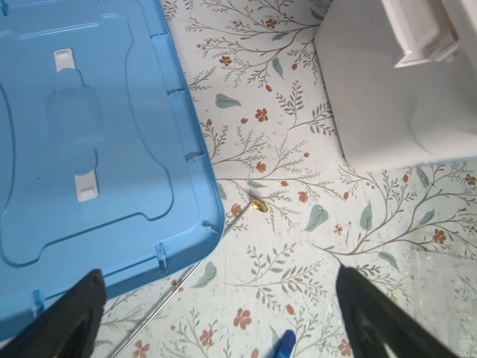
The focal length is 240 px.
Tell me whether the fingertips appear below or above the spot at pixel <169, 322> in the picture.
above

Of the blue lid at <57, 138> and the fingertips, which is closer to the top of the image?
the blue lid at <57, 138>

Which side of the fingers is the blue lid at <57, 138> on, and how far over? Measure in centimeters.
left 16.5

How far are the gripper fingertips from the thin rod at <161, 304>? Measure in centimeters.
15.9

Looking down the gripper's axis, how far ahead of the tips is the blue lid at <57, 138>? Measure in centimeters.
16.2

